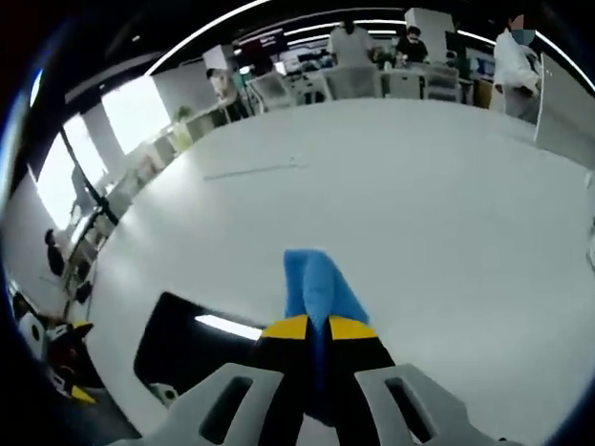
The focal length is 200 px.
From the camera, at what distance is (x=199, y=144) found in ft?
2.857

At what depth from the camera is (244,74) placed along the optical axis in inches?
112.26

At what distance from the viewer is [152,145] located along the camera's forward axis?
3522 millimetres

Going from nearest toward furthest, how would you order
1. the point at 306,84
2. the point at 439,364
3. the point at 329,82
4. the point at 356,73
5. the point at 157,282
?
the point at 439,364 → the point at 157,282 → the point at 356,73 → the point at 329,82 → the point at 306,84

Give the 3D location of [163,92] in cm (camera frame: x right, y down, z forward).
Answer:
(-349.3, -334.7, 350.0)

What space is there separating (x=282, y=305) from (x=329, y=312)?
114 millimetres

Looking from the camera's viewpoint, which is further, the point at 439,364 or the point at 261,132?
the point at 261,132

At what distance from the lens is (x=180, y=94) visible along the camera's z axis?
387.7 centimetres

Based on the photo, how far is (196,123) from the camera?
3.222 metres

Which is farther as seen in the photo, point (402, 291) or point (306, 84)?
point (306, 84)

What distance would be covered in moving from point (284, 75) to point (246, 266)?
189.2 centimetres

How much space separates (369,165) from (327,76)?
53.81 inches

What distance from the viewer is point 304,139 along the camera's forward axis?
51.5 centimetres

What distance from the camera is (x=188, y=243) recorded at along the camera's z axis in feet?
1.097

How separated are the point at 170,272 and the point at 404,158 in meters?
0.487

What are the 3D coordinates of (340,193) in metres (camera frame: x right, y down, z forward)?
(0.069, -0.048, 0.317)

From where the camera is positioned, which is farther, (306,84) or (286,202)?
(306,84)

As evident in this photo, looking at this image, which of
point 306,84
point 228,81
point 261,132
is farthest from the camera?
point 228,81

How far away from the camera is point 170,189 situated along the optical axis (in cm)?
56.3

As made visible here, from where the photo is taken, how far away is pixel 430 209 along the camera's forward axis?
0.244 meters

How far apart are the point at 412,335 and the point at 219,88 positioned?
15.138 feet

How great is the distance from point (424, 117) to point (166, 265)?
787mm

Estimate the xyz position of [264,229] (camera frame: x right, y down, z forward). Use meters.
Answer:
(-0.051, 0.010, 0.303)
